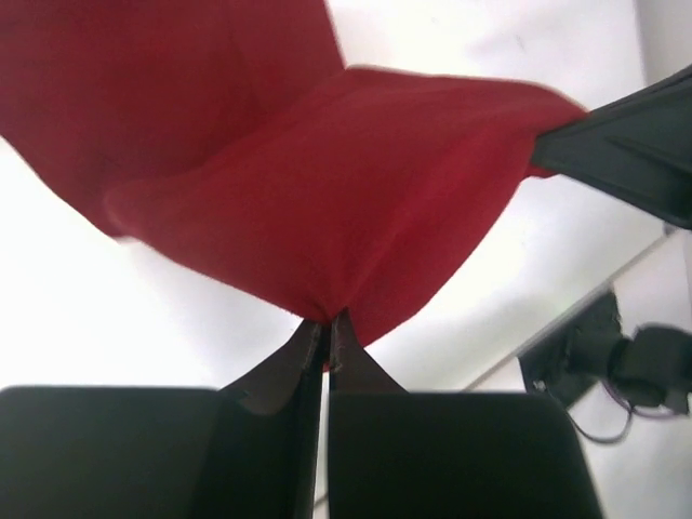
please estimate depth for point (x=518, y=218)
Report lengths in m. A rough figure will do. -> It's 0.49 m away.
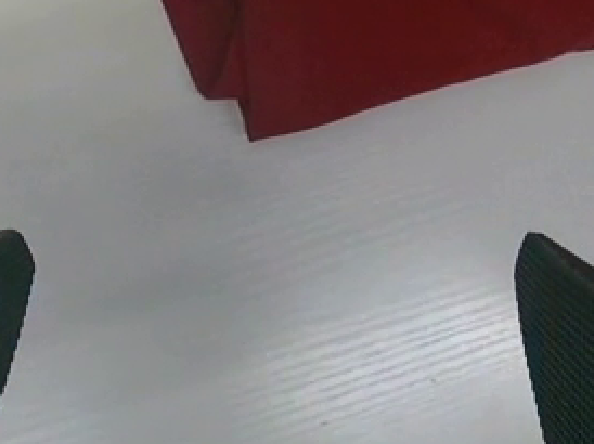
please estimate depth for point (x=534, y=176)
Report lengths in m. A rough figure will do. -> It's 0.38 m away.
